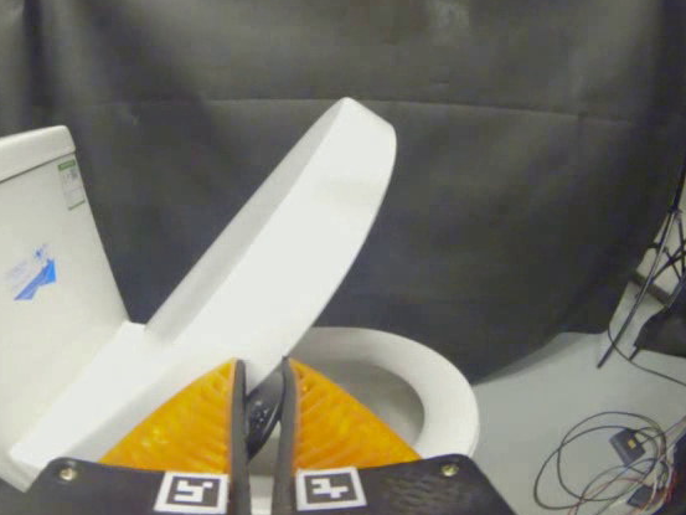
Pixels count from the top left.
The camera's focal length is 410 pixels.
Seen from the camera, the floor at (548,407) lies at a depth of 32.7 inches.
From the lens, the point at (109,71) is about 25.9 inches away.
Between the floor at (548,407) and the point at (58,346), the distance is 39.2 inches.
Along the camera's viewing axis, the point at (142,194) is 30.7 inches out.
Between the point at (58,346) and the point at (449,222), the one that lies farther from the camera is the point at (449,222).
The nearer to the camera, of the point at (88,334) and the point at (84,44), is the point at (88,334).
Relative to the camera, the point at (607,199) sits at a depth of 27.9 inches.
